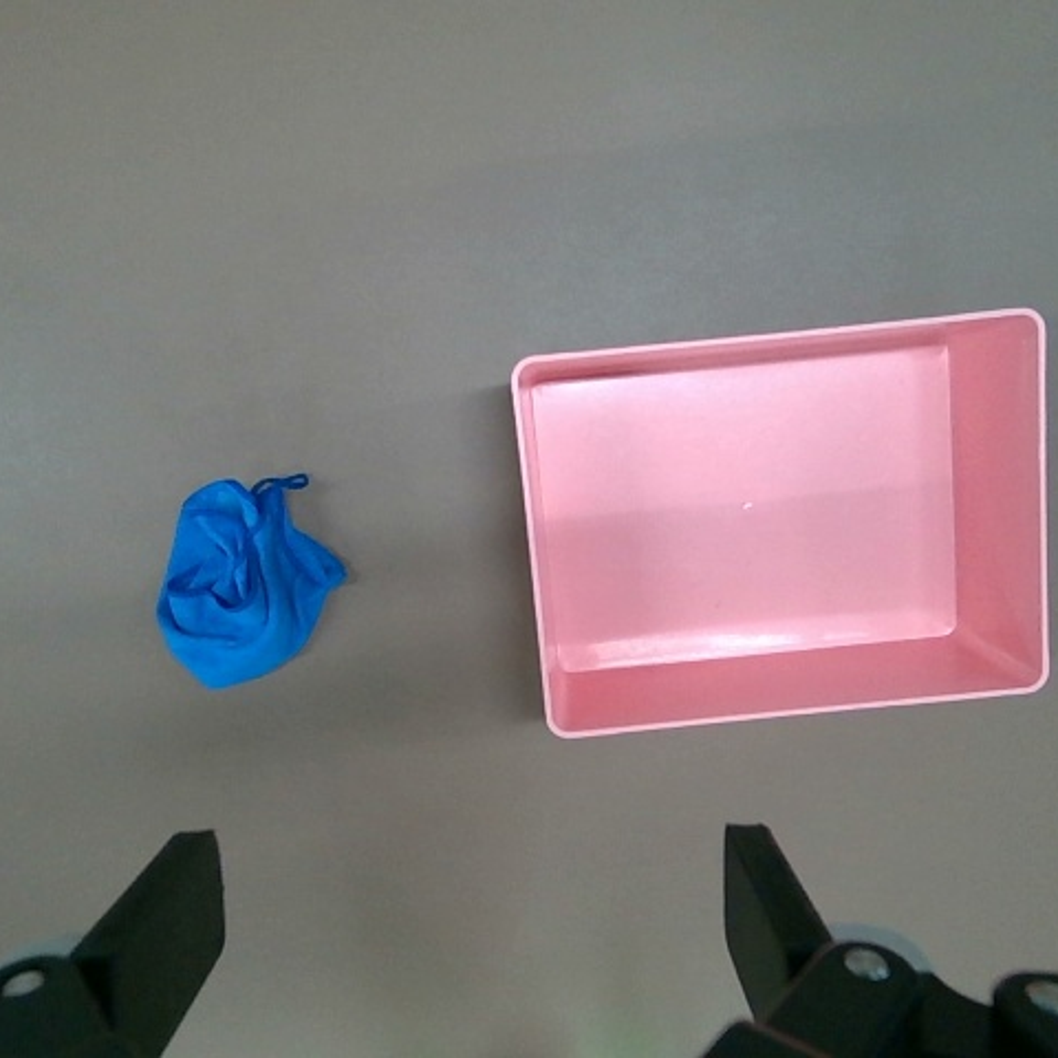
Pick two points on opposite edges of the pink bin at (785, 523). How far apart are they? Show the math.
True span ≈ 33.5 cm
Edges: (533, 548), (1044, 498)
Span in the image = √((1044 - 533)² + (548 - 498)²) = 513 px
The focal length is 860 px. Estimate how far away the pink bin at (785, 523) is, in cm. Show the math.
Depth = focal length × true span / span in the image = 860 × 33.5 / 513 = 56.2 cm
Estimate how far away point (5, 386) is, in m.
0.61
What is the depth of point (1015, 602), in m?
0.56
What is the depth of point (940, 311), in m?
0.60
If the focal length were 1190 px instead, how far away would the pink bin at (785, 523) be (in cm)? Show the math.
Depth = focal length × true span / span in the image = 1190 × 33.5 / 513 = 77.7 cm
